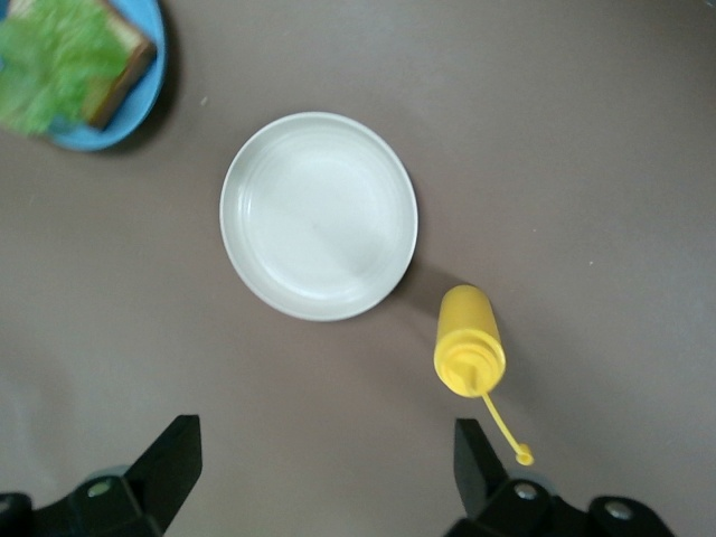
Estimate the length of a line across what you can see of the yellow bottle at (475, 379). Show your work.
Physical size ≈ 3.9 cm
Edge pixels: (447, 387), (505, 372)
Size in pixels = √((505 − 447)² + (387 − 372)²) = 60 px
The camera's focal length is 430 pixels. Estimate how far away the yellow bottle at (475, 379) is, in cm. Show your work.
Distance from the camera = focal length × physical size ÷ size in pixels = 430 × 3.9 ÷ 60 = 27.9 cm
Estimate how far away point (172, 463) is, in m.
0.127
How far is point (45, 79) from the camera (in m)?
0.423
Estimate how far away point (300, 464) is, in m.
0.510
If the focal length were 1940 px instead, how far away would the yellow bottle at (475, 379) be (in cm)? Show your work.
Distance from the camera = focal length × physical size ÷ size in pixels = 1940 × 3.9 ÷ 60 = 126.1 cm
